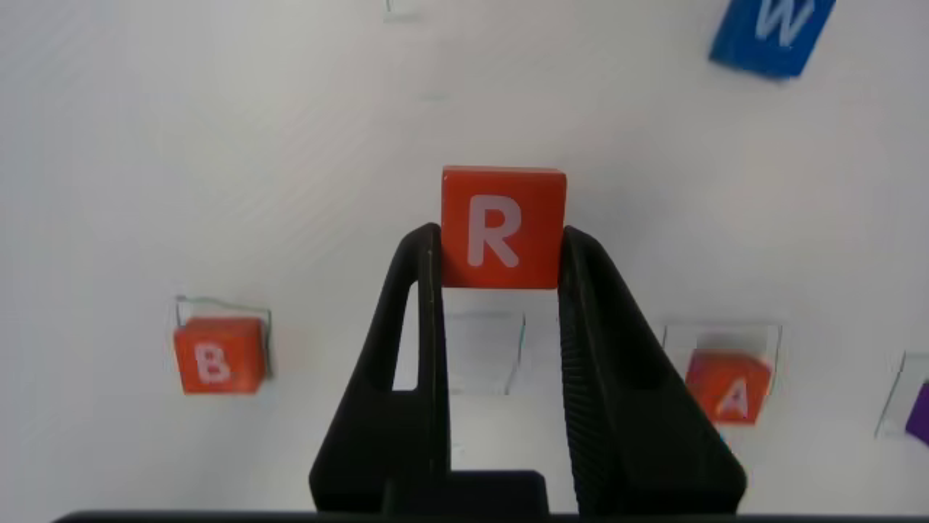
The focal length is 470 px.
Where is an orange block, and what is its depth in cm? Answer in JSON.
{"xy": [218, 342], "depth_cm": 19.1}
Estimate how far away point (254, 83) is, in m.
0.178
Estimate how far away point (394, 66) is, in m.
0.179
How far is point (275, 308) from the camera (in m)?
0.204
